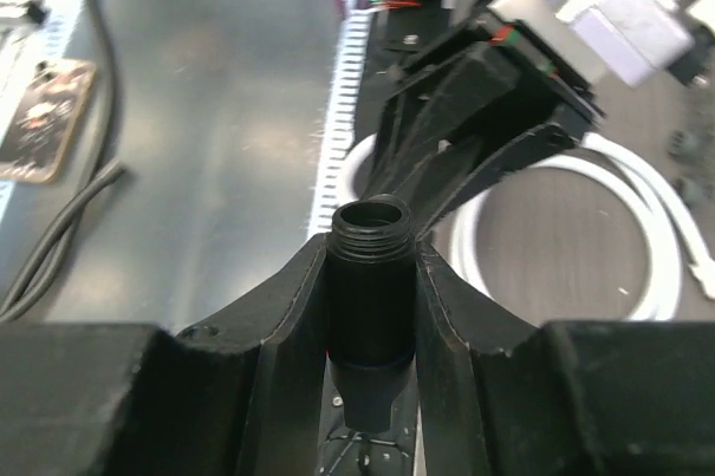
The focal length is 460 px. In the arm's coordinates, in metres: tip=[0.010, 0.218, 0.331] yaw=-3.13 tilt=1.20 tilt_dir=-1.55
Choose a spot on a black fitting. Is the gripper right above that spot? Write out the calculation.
Black fitting: pixel (371, 272)
Going straight down, the gripper lands at: (371, 247)
Offset right in the image ≈ 0.002 m
Offset up in the image ≈ -0.013 m
Image right, in the arm's axes = (cos(yaw), sin(yaw)) = (cos(-3.13), sin(-3.13)) = (-1.000, -0.012)
Image up, in the arm's axes = (-sin(yaw), cos(yaw)) = (0.012, -1.000)
Move = offset right · image right + offset up · image up = 0.002 · (-1.000, -0.012) + (-0.013) · (0.012, -1.000) = (-0.002, 0.013) m
Goal = tip + move = (0.010, 0.218) + (-0.002, 0.013) = (0.008, 0.231) m
Distance to move = √((-0.002)² + 0.013²) = 0.013 m
Lined up (within 0.02 m)? 0.013 < 0.02, so yes
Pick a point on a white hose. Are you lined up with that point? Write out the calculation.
White hose: pixel (652, 201)
Going straight down, the gripper lands at: (371, 247)
Offset right in the image ≈ 0.266 m
Offset up in the image ≈ 0.109 m
Image right, in the arm's axes = (cos(yaw), sin(yaw)) = (cos(-3.13), sin(-3.13)) = (-1.000, -0.012)
Image up, in the arm's axes = (-sin(yaw), cos(yaw)) = (0.012, -1.000)
Move = offset right · image right + offset up · image up = 0.266 · (-1.000, -0.012) + 0.109 · (0.012, -1.000) = (-0.265, -0.112) m
Goal = tip + move = (0.010, 0.218) + (-0.265, -0.112) = (-0.255, 0.106) m
Distance to move = √((-0.265)² + (-0.112)²) = 0.288 m
Lined up (within 0.02 m)? 0.288 ≥ 0.02, so no
